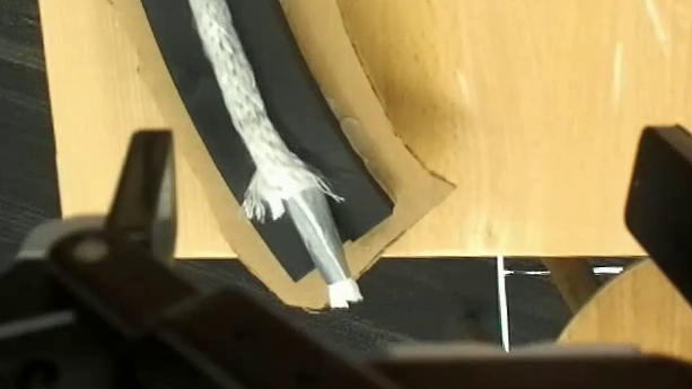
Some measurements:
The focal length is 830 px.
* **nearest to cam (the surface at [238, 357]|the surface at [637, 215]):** The surface at [238, 357].
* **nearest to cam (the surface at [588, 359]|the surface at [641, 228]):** The surface at [588, 359].
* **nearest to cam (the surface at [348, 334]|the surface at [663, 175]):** The surface at [663, 175].
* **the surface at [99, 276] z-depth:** 106 mm.
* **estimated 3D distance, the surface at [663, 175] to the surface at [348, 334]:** 1301 mm.
